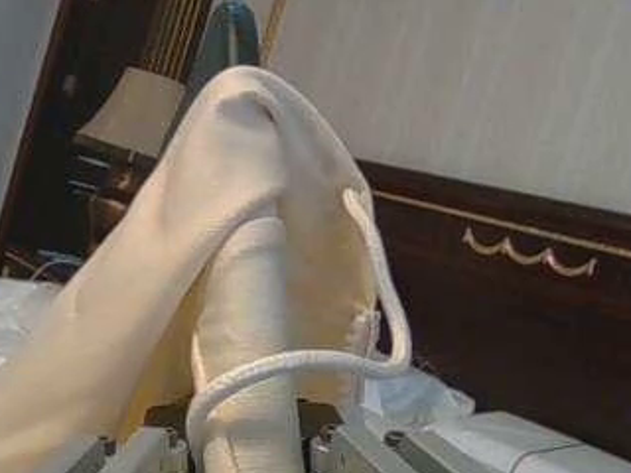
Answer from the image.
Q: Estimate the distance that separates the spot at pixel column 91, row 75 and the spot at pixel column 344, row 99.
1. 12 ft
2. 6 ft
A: 2
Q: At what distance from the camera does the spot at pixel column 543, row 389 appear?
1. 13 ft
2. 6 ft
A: 2
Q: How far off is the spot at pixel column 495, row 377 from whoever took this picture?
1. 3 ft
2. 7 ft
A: 2
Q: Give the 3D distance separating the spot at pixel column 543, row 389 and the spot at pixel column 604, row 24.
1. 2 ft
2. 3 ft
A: 2
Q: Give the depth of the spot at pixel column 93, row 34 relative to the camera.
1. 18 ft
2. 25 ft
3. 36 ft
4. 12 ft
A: 4
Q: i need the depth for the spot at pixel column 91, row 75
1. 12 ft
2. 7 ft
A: 1
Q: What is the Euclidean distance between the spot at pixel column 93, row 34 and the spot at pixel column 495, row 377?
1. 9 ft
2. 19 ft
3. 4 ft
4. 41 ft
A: 1
